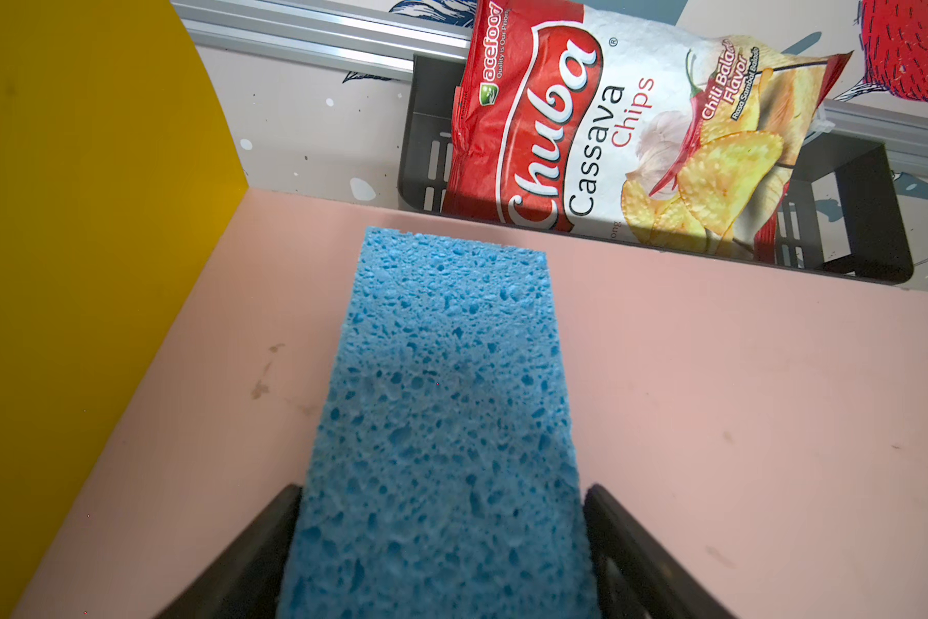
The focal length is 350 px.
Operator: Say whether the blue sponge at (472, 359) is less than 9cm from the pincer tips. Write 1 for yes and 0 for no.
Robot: 1
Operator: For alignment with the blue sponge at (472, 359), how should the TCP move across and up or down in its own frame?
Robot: right by 1.0cm, up by 2.7cm
